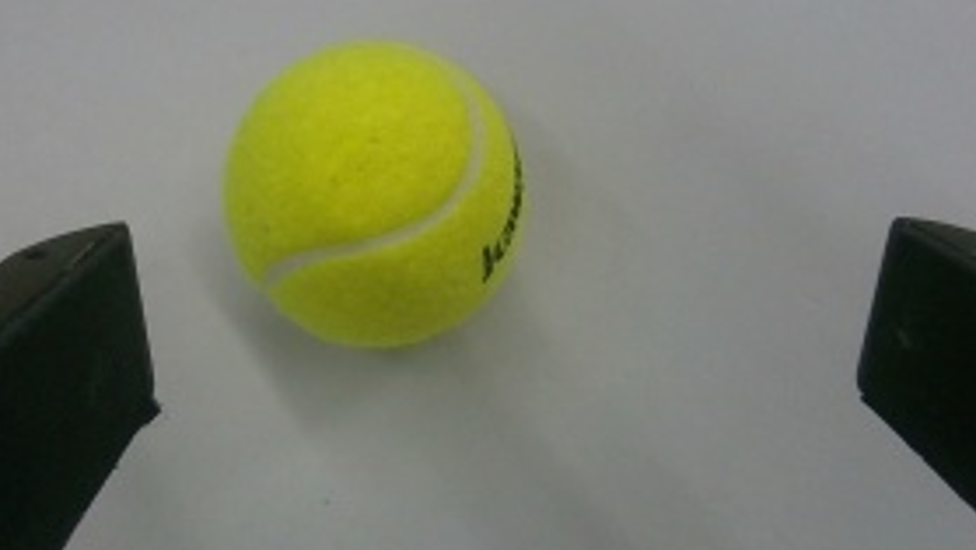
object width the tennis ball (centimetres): 6.0
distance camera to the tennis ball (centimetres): 14.1
